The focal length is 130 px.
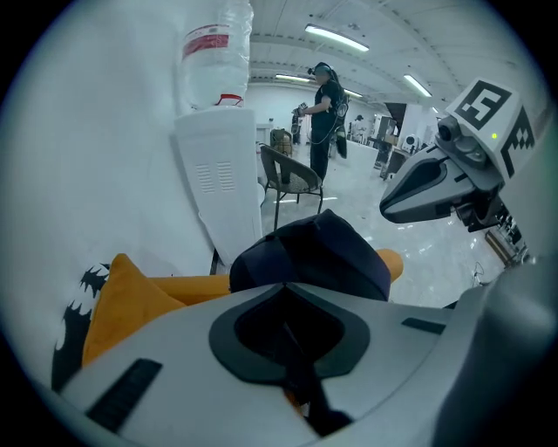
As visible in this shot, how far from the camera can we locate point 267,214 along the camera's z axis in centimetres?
134.9

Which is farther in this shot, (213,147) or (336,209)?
(336,209)

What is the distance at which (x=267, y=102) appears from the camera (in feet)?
13.553

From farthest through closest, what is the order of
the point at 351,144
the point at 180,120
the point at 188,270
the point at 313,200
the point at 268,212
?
the point at 351,144 > the point at 313,200 > the point at 268,212 > the point at 188,270 > the point at 180,120

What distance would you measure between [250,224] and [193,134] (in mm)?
455

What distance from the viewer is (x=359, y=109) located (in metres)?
3.711

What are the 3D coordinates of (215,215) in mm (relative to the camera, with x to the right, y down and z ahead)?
(-298, -26, 576)

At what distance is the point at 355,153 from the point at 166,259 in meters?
3.838

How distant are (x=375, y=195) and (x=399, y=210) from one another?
2.331 meters

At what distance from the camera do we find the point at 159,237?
0.322m

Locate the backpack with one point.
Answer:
(314, 253)

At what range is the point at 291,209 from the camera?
1.435 metres

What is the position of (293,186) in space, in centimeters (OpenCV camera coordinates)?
(9.8, -25.5, 95.7)

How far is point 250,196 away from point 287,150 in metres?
3.552

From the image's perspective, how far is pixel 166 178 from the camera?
0.355 meters

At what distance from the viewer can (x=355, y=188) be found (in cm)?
205.4

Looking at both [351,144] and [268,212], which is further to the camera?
[351,144]

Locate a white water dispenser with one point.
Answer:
(218,183)

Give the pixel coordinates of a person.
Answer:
(324,105)

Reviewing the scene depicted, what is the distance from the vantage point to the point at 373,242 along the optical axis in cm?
112.4
